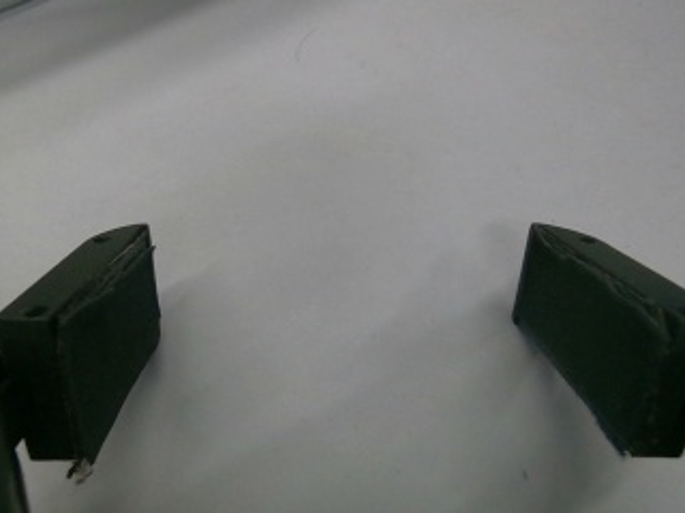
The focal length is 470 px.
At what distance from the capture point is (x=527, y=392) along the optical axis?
10.0cm

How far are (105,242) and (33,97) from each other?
3.37 inches

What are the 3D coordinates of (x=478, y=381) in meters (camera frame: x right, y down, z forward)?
(0.029, 0.027, 0.101)

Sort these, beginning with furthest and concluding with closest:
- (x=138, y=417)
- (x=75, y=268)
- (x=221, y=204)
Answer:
(x=221, y=204) > (x=138, y=417) > (x=75, y=268)

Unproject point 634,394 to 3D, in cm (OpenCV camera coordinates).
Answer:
(4.1, 1.9, 6.8)

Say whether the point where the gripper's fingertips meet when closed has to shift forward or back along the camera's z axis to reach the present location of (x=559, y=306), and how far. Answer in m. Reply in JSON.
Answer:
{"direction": "back", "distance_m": 0.029}

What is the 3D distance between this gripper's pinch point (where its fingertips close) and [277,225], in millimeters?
21

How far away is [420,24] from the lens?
149mm

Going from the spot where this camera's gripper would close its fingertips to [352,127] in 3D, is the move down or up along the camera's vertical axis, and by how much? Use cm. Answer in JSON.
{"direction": "up", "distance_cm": 3.8}

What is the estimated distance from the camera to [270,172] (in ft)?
0.40

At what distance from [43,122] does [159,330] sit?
0.252ft

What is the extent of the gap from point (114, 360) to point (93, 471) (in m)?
0.03

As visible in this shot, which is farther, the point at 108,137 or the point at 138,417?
the point at 108,137

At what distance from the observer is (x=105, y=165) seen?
0.399 feet

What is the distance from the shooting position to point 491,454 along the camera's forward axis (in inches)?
3.71

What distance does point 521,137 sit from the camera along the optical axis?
0.426ft

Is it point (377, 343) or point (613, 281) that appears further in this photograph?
point (377, 343)

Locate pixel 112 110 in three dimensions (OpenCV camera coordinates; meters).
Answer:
(-0.067, -0.043, 0.130)

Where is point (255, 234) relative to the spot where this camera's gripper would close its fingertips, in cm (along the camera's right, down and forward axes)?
(-2.3, -0.8, 0.2)

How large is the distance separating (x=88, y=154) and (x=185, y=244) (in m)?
0.04

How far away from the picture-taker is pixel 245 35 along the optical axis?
0.14m

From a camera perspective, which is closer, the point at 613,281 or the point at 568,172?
the point at 613,281

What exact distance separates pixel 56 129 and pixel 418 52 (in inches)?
4.30

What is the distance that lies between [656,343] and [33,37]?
0.18 m

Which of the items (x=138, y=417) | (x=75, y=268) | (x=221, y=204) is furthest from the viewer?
(x=221, y=204)

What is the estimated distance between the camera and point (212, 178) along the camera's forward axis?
12.1 cm

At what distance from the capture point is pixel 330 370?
3.94 inches
